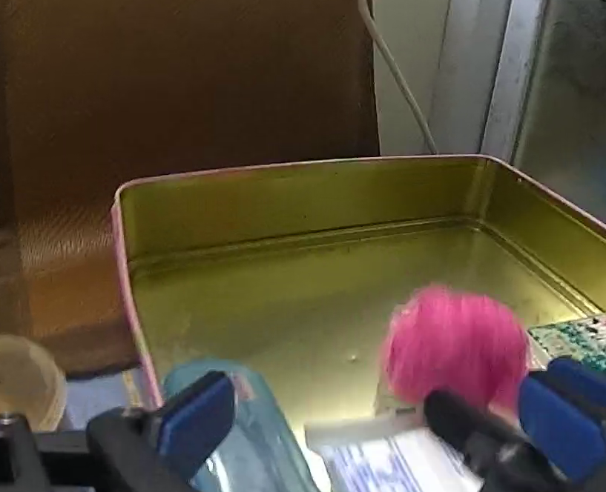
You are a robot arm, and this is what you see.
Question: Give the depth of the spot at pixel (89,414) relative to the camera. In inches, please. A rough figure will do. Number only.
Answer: 10

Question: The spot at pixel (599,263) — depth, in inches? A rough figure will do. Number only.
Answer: 14

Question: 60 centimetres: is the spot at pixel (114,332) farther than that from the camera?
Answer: No.

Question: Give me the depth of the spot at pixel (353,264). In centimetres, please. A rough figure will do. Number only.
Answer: 40

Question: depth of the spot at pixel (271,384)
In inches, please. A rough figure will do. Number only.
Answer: 12

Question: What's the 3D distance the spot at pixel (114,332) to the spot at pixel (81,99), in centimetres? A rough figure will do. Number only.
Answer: 18

